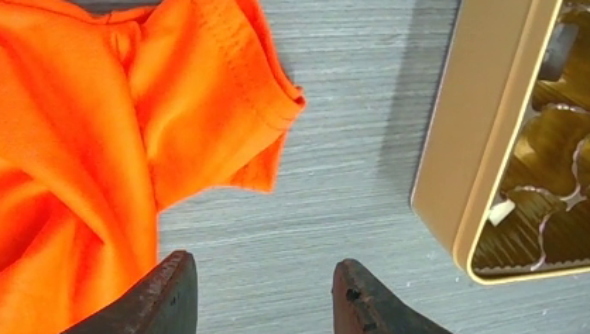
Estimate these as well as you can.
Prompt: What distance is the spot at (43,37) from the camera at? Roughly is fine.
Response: about 8 inches

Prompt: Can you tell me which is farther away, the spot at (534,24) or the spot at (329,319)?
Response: the spot at (329,319)

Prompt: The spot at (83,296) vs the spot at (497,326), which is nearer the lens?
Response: the spot at (83,296)

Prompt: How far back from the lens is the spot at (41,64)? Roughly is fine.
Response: about 9 inches

